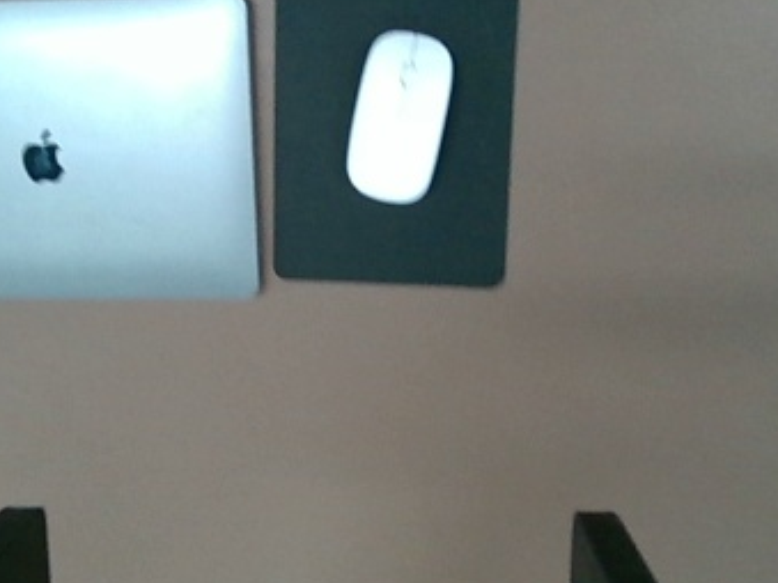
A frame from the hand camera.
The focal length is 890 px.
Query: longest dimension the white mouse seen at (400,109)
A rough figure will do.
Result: About 11 cm, I think.
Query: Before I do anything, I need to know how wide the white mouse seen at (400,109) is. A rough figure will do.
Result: roughly 6 cm
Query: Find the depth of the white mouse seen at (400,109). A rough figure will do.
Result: About 60 cm from the camera.
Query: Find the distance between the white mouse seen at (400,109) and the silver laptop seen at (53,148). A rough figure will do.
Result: Straight line: 25 cm.
